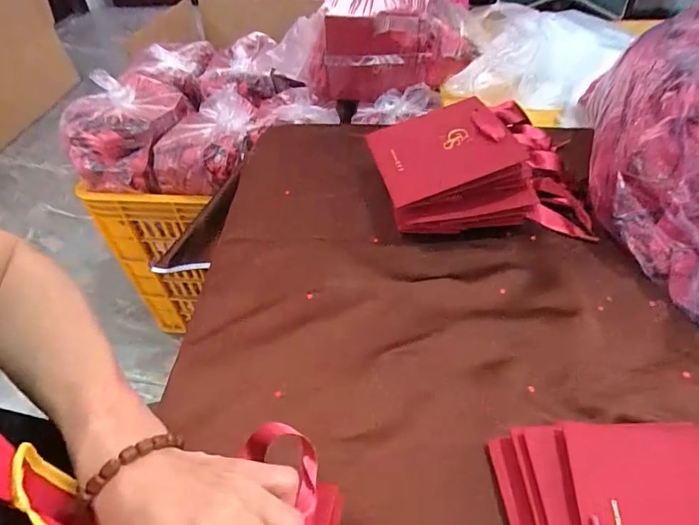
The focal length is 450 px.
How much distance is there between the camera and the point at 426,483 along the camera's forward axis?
32.6 cm

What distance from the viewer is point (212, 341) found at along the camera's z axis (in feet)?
1.318

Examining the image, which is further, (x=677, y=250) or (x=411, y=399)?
(x=677, y=250)

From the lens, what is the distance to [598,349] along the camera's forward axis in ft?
1.278

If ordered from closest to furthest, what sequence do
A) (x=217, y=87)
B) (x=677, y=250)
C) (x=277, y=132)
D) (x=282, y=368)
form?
(x=282, y=368) < (x=677, y=250) < (x=277, y=132) < (x=217, y=87)

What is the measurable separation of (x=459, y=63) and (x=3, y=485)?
715mm

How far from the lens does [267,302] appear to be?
1.441ft

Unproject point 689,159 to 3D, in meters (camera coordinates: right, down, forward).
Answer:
(0.307, -0.093, 0.402)

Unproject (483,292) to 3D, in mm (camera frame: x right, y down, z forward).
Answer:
(131, 29, 434)

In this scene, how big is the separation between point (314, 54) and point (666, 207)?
536 millimetres

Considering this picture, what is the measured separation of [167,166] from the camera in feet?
2.352

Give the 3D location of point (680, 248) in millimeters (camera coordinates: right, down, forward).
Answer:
(319, -13, 428)

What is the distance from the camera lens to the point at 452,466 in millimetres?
330

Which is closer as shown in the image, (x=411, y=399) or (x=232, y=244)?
(x=411, y=399)

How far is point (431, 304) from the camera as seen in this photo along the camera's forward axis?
1.407 ft

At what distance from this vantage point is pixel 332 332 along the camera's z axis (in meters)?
0.410

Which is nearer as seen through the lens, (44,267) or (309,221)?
(44,267)

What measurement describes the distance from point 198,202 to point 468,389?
1.789 feet

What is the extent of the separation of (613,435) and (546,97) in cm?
67.1

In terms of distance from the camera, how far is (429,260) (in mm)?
463

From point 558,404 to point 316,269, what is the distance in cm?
25.5

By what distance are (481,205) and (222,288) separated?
0.912 ft

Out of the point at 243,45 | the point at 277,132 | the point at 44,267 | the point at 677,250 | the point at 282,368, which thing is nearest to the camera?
the point at 44,267
